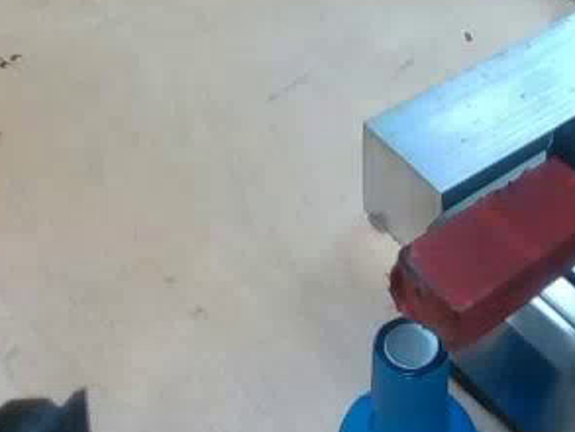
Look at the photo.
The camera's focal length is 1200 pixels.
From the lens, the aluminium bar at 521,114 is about 48 cm away.
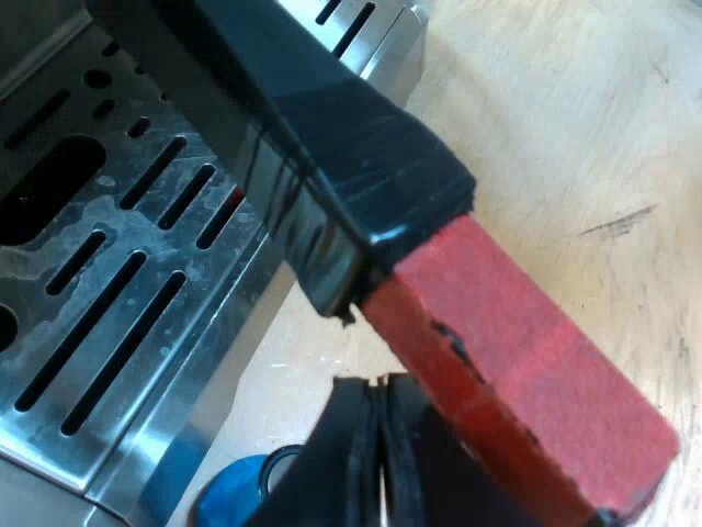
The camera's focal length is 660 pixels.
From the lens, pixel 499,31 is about 47 cm away.
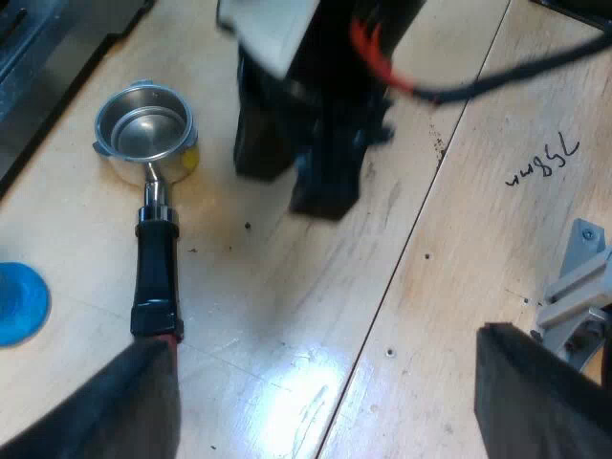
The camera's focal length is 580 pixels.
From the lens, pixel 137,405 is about 10 cm away.
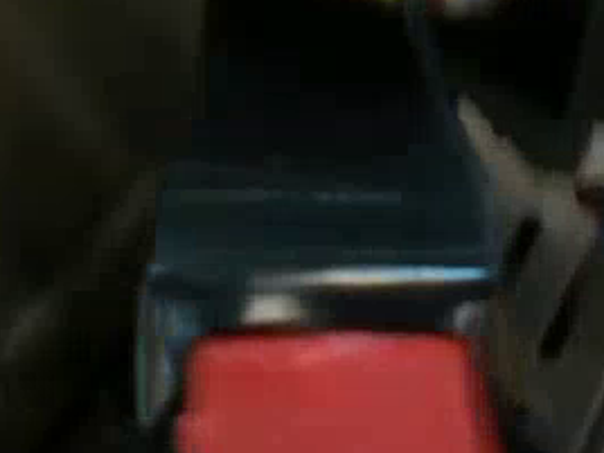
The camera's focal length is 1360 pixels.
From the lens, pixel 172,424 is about 9 cm away.
